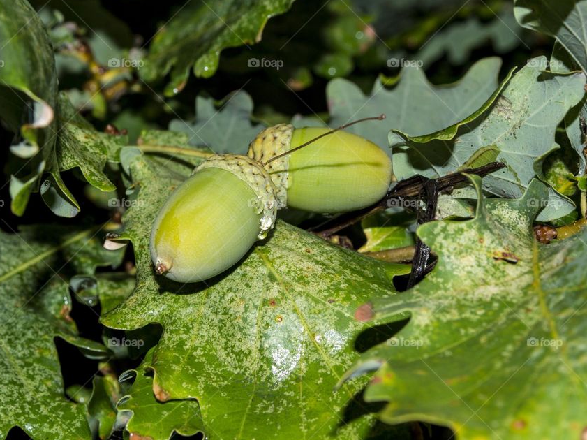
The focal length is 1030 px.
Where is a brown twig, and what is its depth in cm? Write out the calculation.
Pixel: (404, 192)
Opposite edges: (313, 231), (499, 161)
Size in pixels = √((499 - 313)² + (231 - 161)²) = 199 px
Real size ≈ 4.1 cm
Distance from the camera = focal length · real size / size in pixels = 1030 · 4.1 / 199 = 21.2 cm
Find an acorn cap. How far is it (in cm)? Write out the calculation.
Pixel: (253, 182)
Opposite edges: (224, 155), (276, 216)
Size in pixels = √((276 - 224)² + (216 - 155)²) = 80 px
Real size ≈ 1.6 cm
Distance from the camera = focal length · real size / size in pixels = 1030 · 1.6 / 80 = 20.6 cm
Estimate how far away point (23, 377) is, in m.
0.222
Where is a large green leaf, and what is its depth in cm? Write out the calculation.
Pixel: (410, 102)
Opposite edges: (331, 116), (497, 85)
Size in pixels = √((497 - 331)² + (116 - 85)²) = 169 px
Real size ≈ 4.1 cm
Distance from the camera = focal length · real size / size in pixels = 1030 · 4.1 / 169 = 25.0 cm
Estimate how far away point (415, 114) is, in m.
0.252
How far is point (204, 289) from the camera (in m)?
0.204
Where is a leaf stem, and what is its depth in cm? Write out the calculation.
Pixel: (174, 151)
Opposite edges: (138, 147), (213, 154)
Size in pixels = √((213 - 138)² + (154 - 147)²) = 75 px
Real size ≈ 1.8 cm
Distance from the camera = focal length · real size / size in pixels = 1030 · 1.8 / 75 = 24.7 cm
